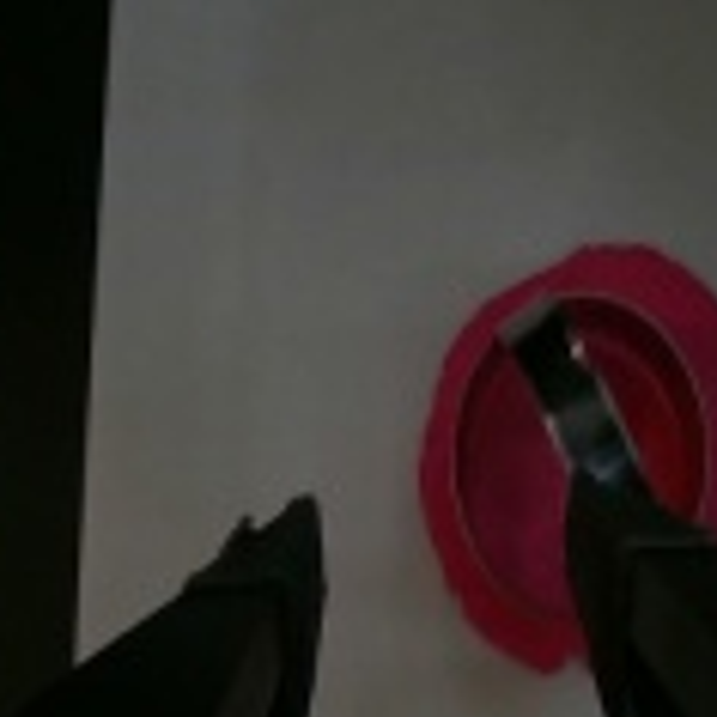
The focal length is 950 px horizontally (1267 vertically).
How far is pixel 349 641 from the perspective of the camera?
0.24 meters

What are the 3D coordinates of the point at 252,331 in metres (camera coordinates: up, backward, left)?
(0.005, -0.262, 0.029)

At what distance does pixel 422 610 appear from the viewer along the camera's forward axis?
0.781 feet

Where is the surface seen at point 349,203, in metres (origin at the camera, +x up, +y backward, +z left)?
(0.032, -0.266, 0.002)

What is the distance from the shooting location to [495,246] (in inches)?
10.11

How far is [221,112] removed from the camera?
10.97 inches

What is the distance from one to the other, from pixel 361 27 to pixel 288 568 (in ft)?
0.60

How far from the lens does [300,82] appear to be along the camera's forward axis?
27.7 centimetres

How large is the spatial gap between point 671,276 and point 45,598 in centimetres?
17.7

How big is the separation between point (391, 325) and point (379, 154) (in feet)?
0.12

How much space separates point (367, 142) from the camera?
269mm

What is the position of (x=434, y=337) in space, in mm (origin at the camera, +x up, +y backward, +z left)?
(4, -254, -20)

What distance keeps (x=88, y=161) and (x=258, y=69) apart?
5.4cm

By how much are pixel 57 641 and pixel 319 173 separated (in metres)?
0.12

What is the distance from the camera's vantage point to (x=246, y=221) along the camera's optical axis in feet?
0.88

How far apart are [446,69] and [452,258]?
0.04 meters

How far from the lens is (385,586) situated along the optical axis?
0.24 m

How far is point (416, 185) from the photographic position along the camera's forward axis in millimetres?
264
